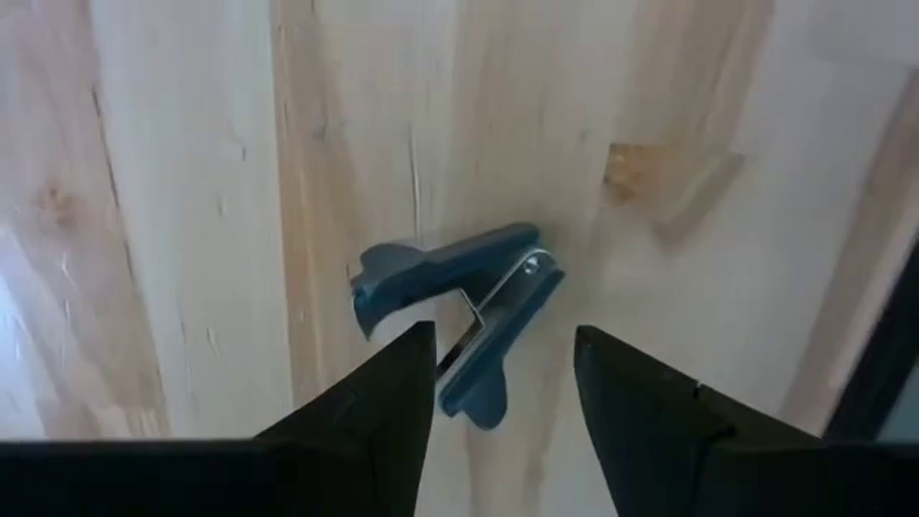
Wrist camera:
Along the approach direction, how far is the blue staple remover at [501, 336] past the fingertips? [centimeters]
approximately 2.3cm
